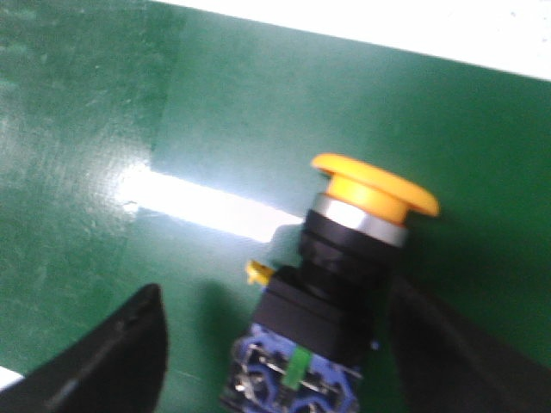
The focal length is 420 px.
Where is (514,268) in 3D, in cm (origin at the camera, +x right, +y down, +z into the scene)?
(7.7, 2.3, 13.6)

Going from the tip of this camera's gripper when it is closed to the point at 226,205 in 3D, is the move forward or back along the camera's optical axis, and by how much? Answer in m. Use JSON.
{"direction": "forward", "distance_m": 0.034}

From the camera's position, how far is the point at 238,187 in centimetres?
15.1

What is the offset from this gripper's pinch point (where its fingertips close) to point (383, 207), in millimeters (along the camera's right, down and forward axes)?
(28, -29, 4)

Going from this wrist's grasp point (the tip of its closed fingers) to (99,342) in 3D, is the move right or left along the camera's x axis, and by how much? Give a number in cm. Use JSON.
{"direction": "left", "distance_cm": 3.7}

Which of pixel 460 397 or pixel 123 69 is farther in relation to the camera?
pixel 123 69

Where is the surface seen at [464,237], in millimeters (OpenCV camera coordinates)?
(62, 13, 139)

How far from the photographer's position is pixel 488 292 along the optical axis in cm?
13.6

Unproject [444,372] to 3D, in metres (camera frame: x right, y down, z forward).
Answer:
(0.036, 0.036, 0.088)

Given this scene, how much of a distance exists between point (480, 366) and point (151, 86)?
5.41 inches

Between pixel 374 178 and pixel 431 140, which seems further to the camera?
pixel 431 140

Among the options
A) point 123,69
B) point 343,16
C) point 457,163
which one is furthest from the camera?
point 343,16

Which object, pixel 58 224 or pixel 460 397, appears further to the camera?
pixel 58 224

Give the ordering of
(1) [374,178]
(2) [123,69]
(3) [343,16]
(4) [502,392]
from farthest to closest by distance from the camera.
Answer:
1. (3) [343,16]
2. (2) [123,69]
3. (1) [374,178]
4. (4) [502,392]

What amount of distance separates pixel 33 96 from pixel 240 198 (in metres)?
0.09

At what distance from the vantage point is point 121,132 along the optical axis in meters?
0.16

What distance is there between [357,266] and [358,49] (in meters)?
0.08

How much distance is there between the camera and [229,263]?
0.487 ft

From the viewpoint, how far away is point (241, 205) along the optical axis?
0.15 meters

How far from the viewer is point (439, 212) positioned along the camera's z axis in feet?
0.46

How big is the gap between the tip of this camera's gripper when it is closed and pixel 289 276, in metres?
0.01

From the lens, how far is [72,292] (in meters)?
0.15

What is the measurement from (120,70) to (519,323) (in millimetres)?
164

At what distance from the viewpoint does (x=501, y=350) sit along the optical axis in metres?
0.08

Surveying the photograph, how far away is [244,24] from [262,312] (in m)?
0.10

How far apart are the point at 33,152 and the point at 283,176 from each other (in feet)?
0.32

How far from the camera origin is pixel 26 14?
0.559 ft
